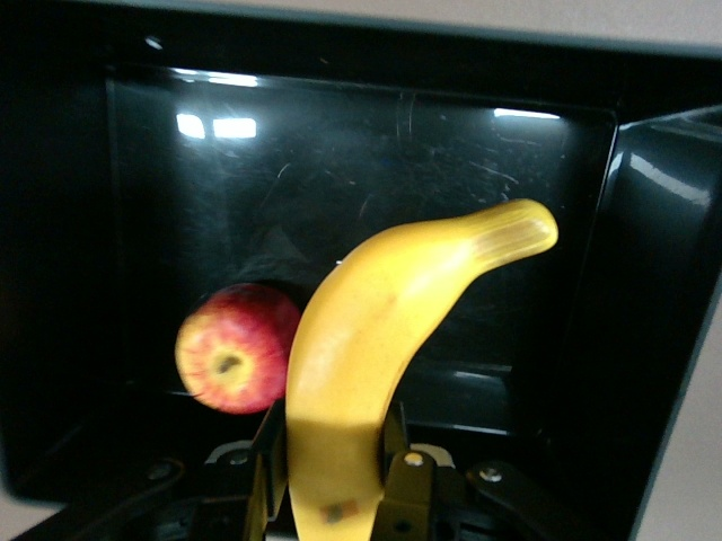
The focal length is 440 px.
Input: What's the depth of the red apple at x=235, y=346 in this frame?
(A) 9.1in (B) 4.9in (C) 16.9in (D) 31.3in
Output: A
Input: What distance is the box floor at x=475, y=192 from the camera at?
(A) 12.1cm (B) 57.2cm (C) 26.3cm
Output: C
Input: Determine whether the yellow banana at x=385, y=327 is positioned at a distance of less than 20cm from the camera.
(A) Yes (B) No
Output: A
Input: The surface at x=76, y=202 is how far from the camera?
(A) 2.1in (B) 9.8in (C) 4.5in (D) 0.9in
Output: B
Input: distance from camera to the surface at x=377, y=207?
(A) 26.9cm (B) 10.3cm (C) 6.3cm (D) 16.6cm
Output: A
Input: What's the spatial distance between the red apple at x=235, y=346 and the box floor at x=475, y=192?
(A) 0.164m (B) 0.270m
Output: A
